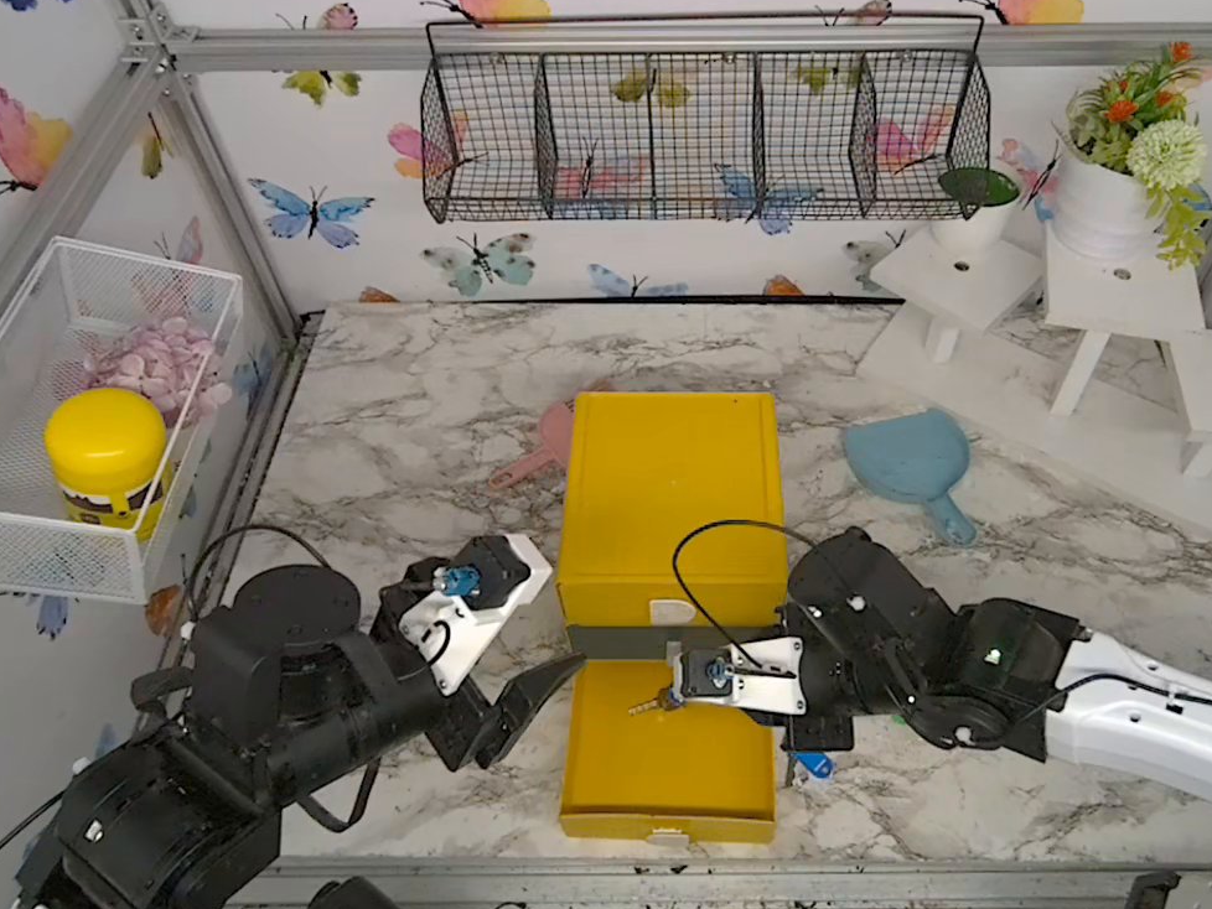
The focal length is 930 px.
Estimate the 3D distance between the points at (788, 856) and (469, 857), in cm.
28.2
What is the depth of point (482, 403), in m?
1.154
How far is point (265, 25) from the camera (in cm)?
95.5
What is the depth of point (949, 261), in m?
1.072
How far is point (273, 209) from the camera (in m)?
1.132
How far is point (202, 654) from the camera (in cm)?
42.5
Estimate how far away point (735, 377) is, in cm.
118.2
